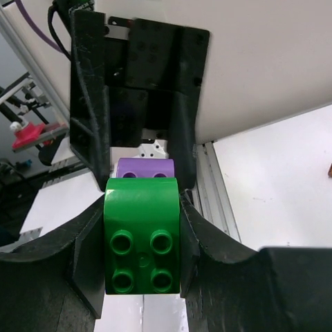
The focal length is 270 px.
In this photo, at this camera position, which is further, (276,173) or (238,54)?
(238,54)

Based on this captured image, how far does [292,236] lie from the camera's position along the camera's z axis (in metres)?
0.531

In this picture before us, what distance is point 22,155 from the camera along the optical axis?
258.0 cm

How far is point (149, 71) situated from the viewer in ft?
0.670

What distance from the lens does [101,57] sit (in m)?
0.178

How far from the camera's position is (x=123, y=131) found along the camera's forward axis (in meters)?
0.221

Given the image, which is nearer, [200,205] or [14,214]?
[200,205]

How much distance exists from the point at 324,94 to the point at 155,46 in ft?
2.591

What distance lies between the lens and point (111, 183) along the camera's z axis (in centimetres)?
12.3

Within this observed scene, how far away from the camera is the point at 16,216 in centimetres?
246.1

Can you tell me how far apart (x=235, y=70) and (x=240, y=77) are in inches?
1.02

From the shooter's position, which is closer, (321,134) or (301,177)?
(301,177)

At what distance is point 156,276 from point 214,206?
0.566 m

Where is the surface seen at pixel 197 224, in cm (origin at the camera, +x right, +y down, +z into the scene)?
(1.1, 2.1, 9.8)

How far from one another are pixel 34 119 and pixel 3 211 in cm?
134.7

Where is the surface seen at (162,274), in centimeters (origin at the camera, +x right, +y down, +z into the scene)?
(-0.2, 4.4, 10.9)

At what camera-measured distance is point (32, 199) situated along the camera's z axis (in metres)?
2.574

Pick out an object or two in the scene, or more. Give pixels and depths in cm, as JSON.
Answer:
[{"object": "green brick", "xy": [140, 243], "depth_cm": 11.1}]
